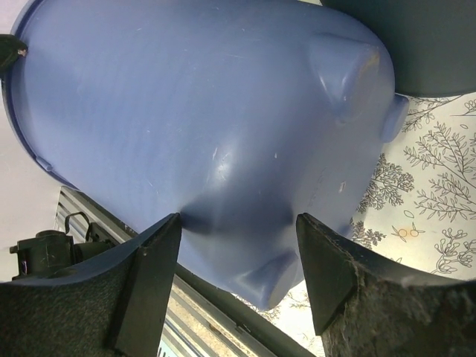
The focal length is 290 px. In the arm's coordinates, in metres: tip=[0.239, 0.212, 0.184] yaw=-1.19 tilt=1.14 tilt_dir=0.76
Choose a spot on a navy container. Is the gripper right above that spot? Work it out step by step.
Navy container: pixel (240, 115)
Spot straight below the gripper: (239, 218)
Gap right in the picture ~ 0.014 m
Gap up in the picture ~ 0.047 m
Picture right, in the arm's axes = (cos(yaw), sin(yaw)) = (cos(-1.19), sin(-1.19)) = (0.372, -0.928)
Picture up, in the arm's axes = (-sin(yaw), cos(yaw)) = (0.928, 0.372)
Move = gap right * picture right + gap up * picture up = 0.014 * (0.372, -0.928) + 0.047 * (0.928, 0.372) = (0.049, 0.004) m
Goal = tip + move = (0.239, 0.212) + (0.049, 0.004) = (0.288, 0.216) m
Distance to move = sqrt(0.049**2 + 0.004**2) = 0.049 m
Lined up (within 0.02 m)? 0.049 >= 0.02, so no
